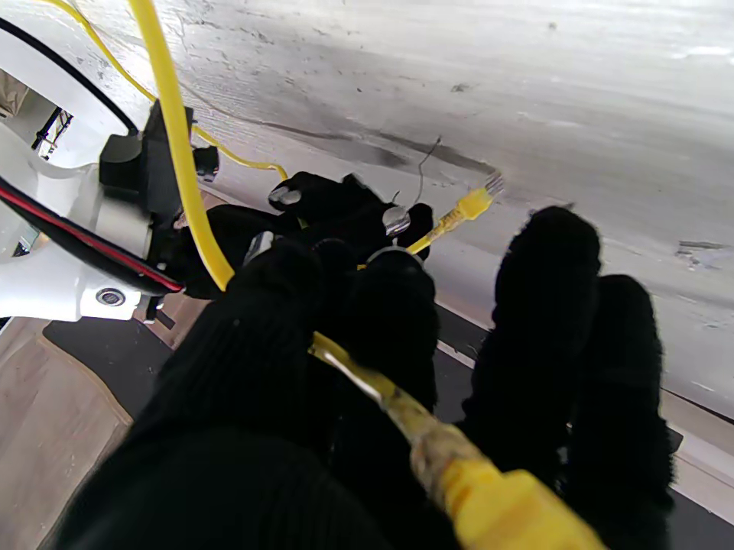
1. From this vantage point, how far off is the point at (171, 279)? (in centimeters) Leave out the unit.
20.7
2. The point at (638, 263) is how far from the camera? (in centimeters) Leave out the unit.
22.8
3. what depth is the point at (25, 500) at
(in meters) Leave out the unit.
0.863
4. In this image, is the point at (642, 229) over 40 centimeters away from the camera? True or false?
false
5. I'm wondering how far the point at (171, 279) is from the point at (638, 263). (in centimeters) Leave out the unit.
24.5
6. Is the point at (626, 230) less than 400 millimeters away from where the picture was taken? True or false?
true
